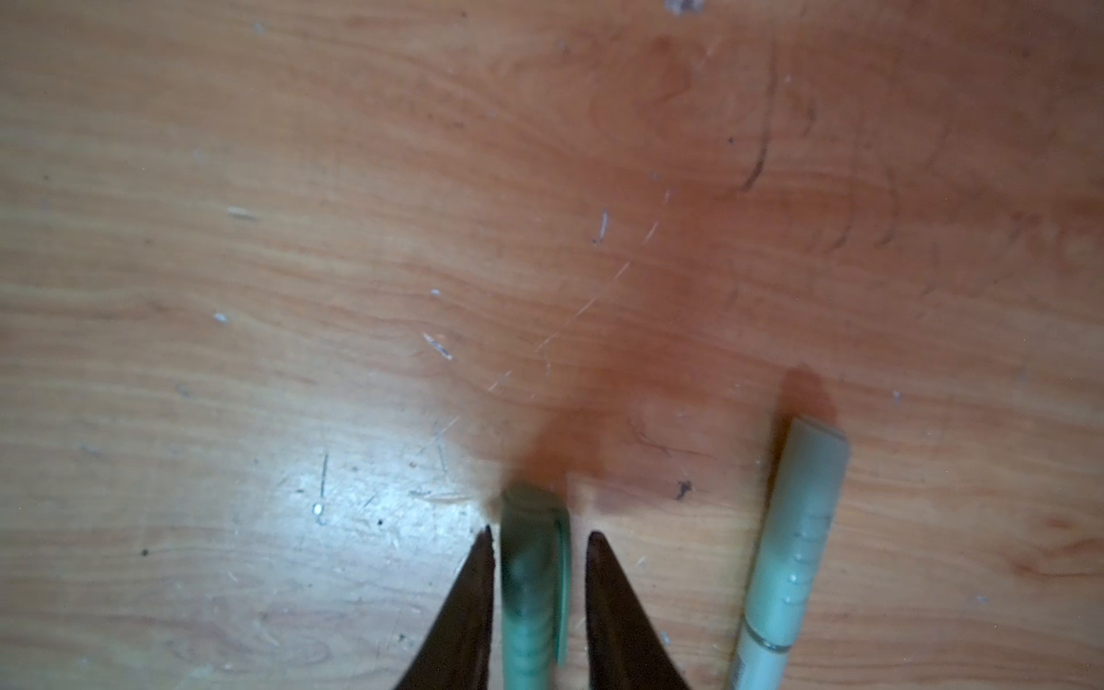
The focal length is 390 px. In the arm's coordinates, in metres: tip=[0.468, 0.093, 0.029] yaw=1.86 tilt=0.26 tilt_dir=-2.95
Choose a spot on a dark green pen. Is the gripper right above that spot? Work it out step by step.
Dark green pen: at (531, 598)
Where the gripper would land: (543, 557)
Error right in the picture: about -0.003 m
Error up in the picture: about -0.009 m
Picture right, in the arm's axes = (cos(yaw), sin(yaw)) = (cos(1.86), sin(1.86)) = (-0.285, 0.958)
Picture up, in the arm's axes = (-sin(yaw), cos(yaw)) = (-0.958, -0.285)
Move = error right * picture right + error up * picture up = -0.003 * (-0.285, 0.958) + (-0.009) * (-0.958, -0.285) = (0.009, 0.000) m
Target = tip + move = (0.468, 0.093) + (0.009, 0.000) = (0.477, 0.093) m
Distance to move = sqrt(0.009^2 + 0.000^2) = 0.009 m
Lined up (within 0.02 m)? 0.009 < 0.02, so yes
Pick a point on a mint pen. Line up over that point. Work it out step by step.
Mint pen: at (789, 549)
Where the gripper would land: (543, 557)
Error right in the picture: about 0.062 m
Error up in the picture: about 0.001 m
Picture right, in the arm's axes = (cos(yaw), sin(yaw)) = (cos(1.86), sin(1.86)) = (-0.285, 0.958)
Picture up, in the arm's axes = (-sin(yaw), cos(yaw)) = (-0.958, -0.285)
Move = error right * picture right + error up * picture up = 0.062 * (-0.285, 0.958) + 0.001 * (-0.958, -0.285) = (-0.019, 0.059) m
Target = tip + move = (0.468, 0.093) + (-0.019, 0.059) = (0.449, 0.152) m
Distance to move = sqrt((-0.019)^2 + 0.059^2) = 0.062 m
Lined up already (within 0.02 m)? 0.062 >= 0.02, so no
